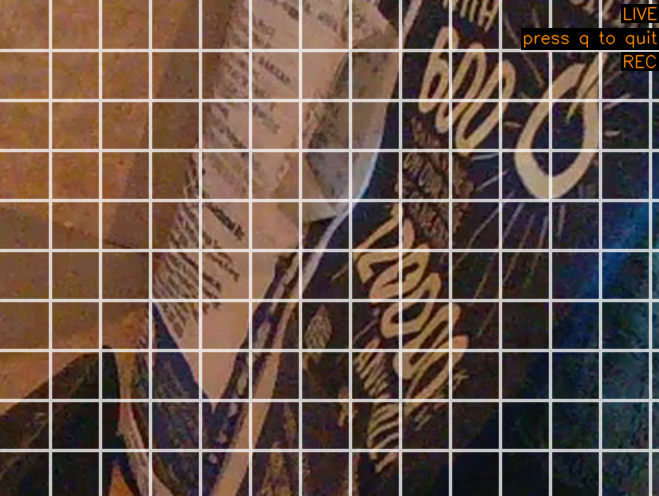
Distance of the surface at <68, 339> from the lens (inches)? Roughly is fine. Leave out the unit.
7

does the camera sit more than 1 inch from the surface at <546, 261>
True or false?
true

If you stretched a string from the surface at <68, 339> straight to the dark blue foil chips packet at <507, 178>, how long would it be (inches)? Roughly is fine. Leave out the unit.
4

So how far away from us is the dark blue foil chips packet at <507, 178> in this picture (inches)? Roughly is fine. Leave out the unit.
4

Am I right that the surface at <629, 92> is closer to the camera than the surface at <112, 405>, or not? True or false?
true

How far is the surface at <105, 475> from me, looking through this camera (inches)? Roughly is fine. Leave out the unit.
5

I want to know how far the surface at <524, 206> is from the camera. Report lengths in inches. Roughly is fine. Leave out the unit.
4

